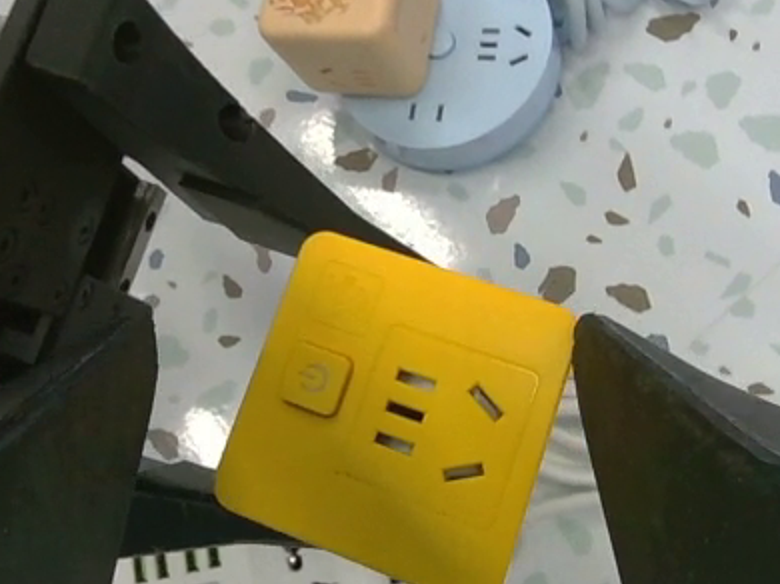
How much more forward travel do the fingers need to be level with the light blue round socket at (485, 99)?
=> About 0.180 m.
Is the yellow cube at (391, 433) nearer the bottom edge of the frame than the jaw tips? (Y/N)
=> Y.
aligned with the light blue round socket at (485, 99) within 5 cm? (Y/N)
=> N
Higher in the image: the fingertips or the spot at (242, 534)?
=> The fingertips.
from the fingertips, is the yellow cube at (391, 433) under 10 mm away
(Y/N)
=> N
